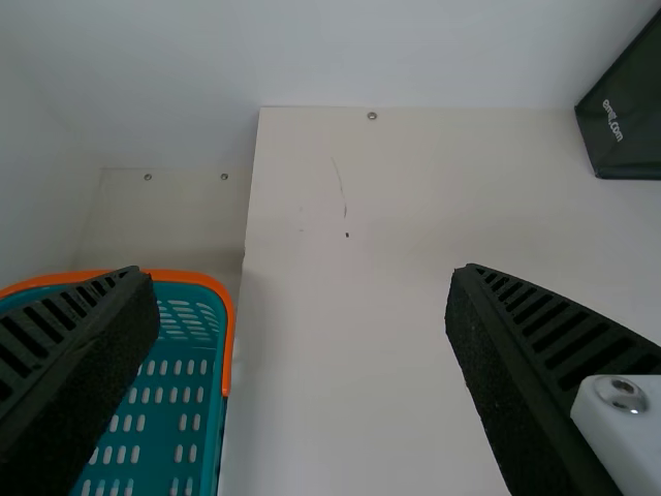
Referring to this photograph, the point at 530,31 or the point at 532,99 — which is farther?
the point at 532,99

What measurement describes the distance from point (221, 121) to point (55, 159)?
257 mm

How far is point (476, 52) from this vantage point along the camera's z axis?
0.523m

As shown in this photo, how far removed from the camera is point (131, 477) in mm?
439

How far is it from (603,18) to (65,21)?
2.148ft

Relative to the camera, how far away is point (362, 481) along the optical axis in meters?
0.369

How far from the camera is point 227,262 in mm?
635

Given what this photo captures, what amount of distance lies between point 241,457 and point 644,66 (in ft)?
2.035

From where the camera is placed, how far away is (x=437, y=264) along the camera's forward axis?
478 mm

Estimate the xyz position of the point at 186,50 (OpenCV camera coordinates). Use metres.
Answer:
(-0.187, -0.248, 0.518)

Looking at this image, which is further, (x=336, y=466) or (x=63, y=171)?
(x=63, y=171)

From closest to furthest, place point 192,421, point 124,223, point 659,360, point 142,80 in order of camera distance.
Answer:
point 659,360 < point 192,421 < point 142,80 < point 124,223

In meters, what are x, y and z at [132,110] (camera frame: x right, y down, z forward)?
(-0.300, -0.199, 0.606)

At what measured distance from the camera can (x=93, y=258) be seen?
63.9cm

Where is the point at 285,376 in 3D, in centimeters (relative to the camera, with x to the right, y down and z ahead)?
(-4.6, 13.9, 41.3)

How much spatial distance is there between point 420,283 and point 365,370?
0.119m

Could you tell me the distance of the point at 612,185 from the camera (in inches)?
21.20

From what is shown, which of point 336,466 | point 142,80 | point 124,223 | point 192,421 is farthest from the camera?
point 124,223

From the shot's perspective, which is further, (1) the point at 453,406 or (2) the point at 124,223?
(2) the point at 124,223

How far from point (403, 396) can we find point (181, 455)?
0.263 m

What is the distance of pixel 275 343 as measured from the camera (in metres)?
0.430

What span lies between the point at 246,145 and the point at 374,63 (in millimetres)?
257

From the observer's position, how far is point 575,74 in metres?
0.558
